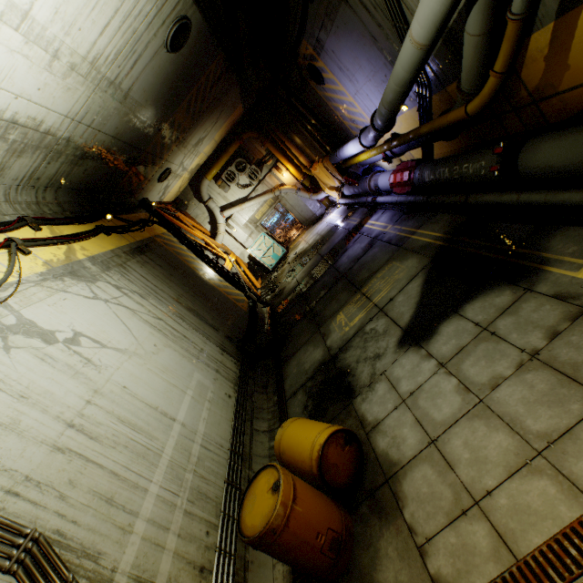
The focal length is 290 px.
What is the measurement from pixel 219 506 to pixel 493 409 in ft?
12.7

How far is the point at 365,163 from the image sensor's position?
1141cm

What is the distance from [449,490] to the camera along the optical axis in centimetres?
304

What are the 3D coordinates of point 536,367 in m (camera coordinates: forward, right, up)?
(3.19, 2.68, -0.83)

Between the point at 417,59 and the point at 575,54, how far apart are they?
83.7 inches

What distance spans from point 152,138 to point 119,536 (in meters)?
10.2

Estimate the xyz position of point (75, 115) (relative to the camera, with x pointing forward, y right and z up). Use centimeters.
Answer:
(589, -437, 356)

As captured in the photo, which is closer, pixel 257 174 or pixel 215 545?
pixel 215 545

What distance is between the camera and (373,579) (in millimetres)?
3031

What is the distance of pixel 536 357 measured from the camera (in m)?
3.26

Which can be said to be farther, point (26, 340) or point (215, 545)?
point (26, 340)

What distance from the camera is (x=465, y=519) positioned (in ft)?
9.11

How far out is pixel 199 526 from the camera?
3.78 m

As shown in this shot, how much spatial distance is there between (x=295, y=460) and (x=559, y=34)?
7.08m

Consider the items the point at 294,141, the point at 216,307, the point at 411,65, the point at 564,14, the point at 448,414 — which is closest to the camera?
the point at 448,414

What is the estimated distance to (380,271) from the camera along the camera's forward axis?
744 centimetres

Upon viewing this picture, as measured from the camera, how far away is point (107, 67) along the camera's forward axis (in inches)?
224

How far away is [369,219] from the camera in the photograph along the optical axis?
10.7m

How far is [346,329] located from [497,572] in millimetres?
4645

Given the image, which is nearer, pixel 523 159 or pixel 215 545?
pixel 215 545

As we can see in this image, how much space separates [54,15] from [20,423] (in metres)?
5.50

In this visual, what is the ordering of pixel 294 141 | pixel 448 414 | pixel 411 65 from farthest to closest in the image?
1. pixel 294 141
2. pixel 411 65
3. pixel 448 414

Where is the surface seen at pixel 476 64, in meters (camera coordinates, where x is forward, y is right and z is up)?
(4.60, 2.93, 3.59)
